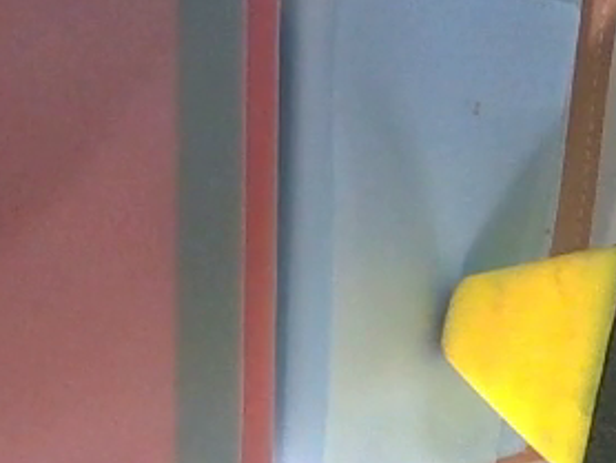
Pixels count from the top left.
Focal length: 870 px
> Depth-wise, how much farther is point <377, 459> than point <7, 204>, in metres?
About 0.051 m
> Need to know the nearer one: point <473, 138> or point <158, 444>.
Point <158, 444>
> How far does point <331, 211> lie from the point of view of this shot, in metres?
About 0.134 m
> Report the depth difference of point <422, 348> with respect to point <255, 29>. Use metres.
About 0.035 m
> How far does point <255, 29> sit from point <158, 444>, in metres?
About 0.058 m
